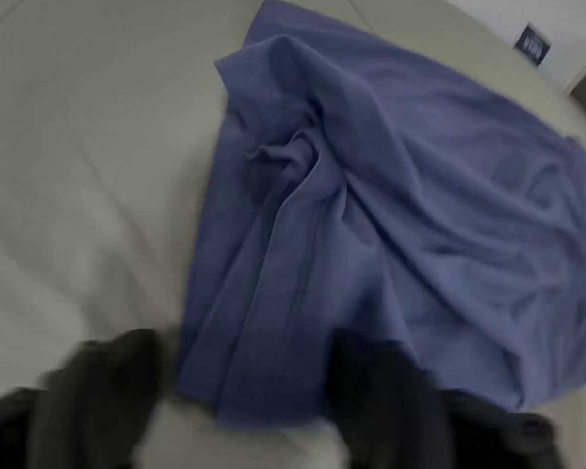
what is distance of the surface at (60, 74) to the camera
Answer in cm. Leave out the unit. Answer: 13.2
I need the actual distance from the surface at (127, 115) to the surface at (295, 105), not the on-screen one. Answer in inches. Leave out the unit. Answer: 4.3
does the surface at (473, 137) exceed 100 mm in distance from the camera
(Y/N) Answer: Y
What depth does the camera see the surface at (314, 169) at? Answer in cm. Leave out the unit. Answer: 15.9
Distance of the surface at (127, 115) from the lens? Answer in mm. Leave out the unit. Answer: 130
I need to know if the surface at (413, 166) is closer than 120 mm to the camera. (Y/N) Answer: N
